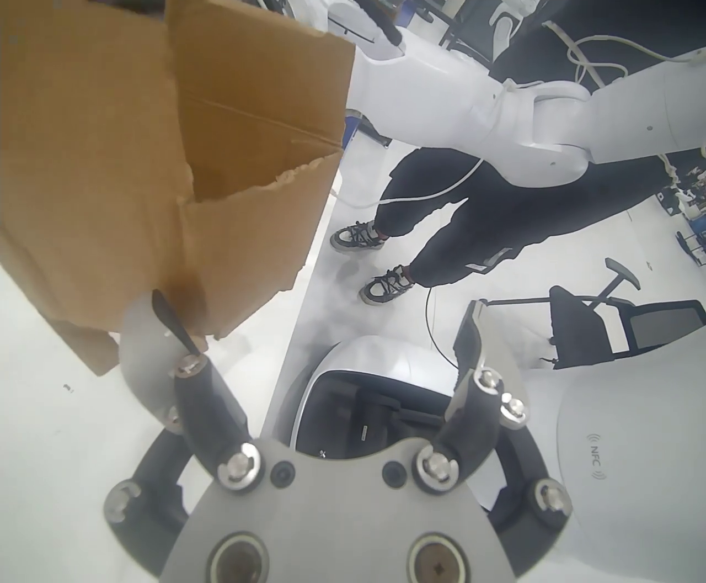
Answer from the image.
The estimated depth of pixel 420,227 from the camera is 63.8 inches.
The estimated depth of pixel 137,382 from the camera is 3.0 inches.
The estimated depth of pixel 71,492 from the camera is 8.9 inches.
The estimated depth of pixel 170,442 from the camera is 3.0 inches.
The estimated depth of pixel 304,416 from the camera is 29.1 inches.
The estimated depth of pixel 479,25 from the camera is 88.9 inches.
The estimated depth of pixel 267,448 from the camera is 2.6 inches.
Measured point to point, pixel 420,227 and pixel 137,382 are 66.5 inches apart.
